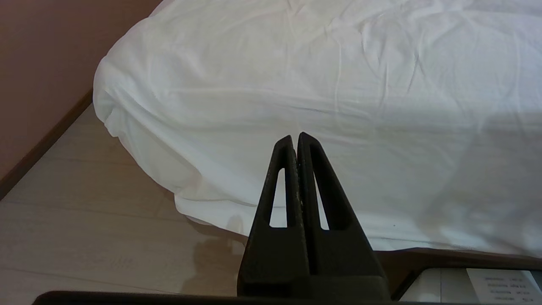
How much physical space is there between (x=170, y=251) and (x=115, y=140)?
55.7 cm

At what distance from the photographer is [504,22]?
346mm

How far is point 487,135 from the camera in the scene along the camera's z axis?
31.0cm

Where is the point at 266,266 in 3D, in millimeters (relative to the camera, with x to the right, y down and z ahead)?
(-1, 29, 73)

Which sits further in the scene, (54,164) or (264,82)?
(54,164)

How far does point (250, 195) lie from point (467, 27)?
1.212 feet

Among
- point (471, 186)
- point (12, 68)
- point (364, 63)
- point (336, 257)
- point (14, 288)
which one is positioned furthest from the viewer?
point (12, 68)

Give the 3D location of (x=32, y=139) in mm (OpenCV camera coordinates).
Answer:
(-902, -68, 1043)

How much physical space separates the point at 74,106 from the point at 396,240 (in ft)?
4.456

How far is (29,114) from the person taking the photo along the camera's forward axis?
3.361ft

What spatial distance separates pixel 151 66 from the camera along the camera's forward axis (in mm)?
375

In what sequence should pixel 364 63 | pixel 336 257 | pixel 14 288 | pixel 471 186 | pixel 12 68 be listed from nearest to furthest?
pixel 336 257 < pixel 364 63 < pixel 471 186 < pixel 14 288 < pixel 12 68

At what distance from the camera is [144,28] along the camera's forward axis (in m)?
0.420

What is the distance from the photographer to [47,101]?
1086 millimetres

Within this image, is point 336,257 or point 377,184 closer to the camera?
point 336,257

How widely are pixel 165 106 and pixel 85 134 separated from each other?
96.7cm

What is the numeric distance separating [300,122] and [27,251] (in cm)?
96.7

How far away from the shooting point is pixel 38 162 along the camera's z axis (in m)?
1.055

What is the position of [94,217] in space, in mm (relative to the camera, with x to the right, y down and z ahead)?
(-566, 195, 883)

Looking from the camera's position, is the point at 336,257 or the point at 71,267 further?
the point at 71,267

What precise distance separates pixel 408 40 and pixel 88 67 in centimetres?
138.6

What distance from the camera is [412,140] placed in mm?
330

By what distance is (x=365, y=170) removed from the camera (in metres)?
0.377
